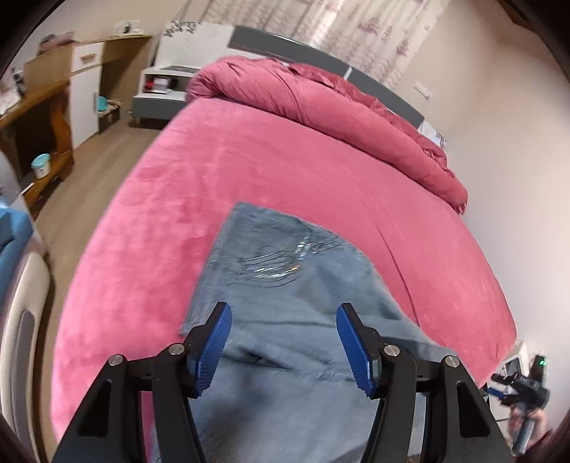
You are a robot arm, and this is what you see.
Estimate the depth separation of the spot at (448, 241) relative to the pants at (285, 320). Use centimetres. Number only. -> 42.2
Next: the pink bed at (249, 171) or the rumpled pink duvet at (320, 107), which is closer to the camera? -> pink bed
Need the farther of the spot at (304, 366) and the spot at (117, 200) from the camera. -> spot at (117, 200)
